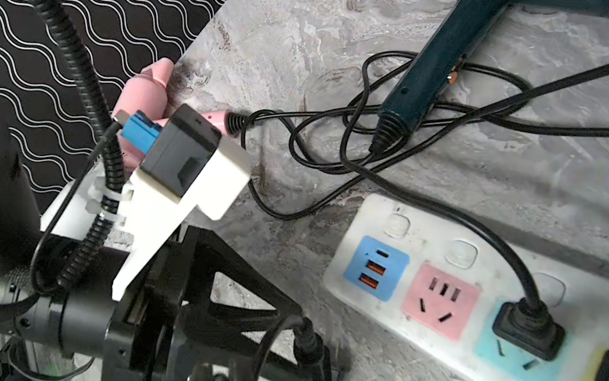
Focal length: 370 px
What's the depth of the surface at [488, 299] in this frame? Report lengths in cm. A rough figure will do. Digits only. 25
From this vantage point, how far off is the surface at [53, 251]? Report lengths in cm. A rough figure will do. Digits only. 18
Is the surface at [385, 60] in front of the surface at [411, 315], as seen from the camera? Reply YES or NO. NO.
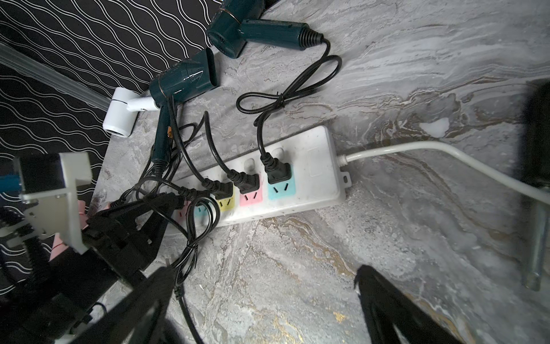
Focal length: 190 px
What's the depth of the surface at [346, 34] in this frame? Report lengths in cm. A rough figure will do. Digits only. 26
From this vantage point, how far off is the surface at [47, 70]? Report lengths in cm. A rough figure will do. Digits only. 58
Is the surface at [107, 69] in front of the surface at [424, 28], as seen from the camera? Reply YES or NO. NO.
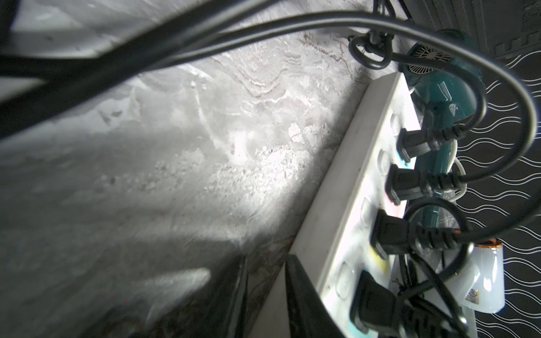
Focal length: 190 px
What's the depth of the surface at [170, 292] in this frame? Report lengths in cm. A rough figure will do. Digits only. 7
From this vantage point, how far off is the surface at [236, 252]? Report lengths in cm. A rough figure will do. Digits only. 9
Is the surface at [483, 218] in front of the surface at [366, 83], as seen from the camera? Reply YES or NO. NO.
